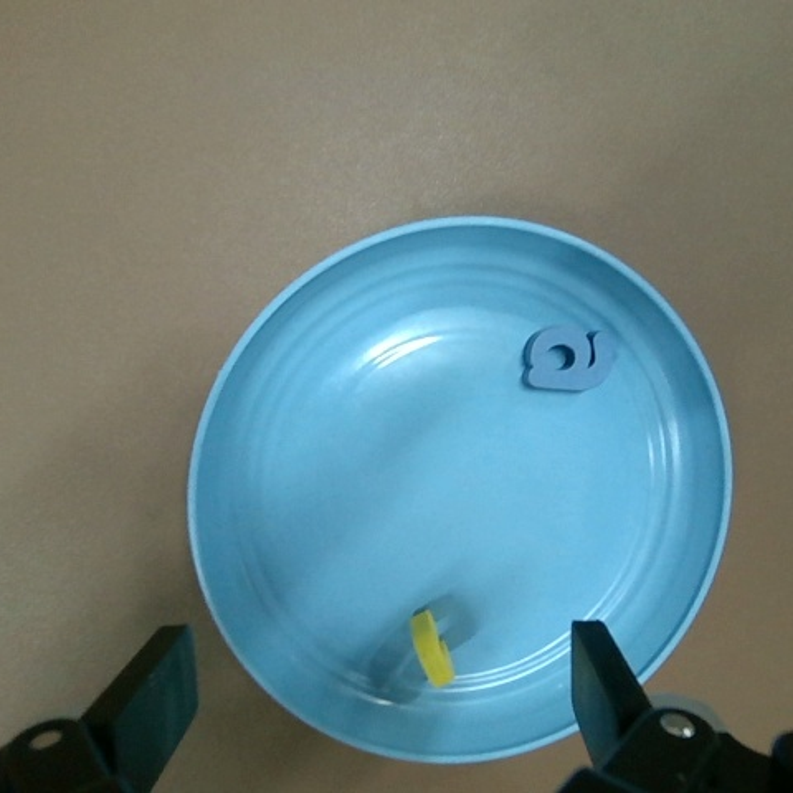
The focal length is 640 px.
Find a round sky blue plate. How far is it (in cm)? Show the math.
Pixel: (299, 512)
Endpoints: (235, 652), (683, 325)
Apparent span = sqrt((683 - 235)^2 + (652 - 325)^2) = 555 px
Actual span: about 19.6 cm
Distance = focal length * actual span / apparent span = 640 * 19.6 / 555 = 22.6 cm
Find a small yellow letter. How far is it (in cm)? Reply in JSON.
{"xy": [428, 645], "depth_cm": 23.2}
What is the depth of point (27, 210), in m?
0.218
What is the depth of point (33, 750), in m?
0.100
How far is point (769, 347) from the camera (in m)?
0.269
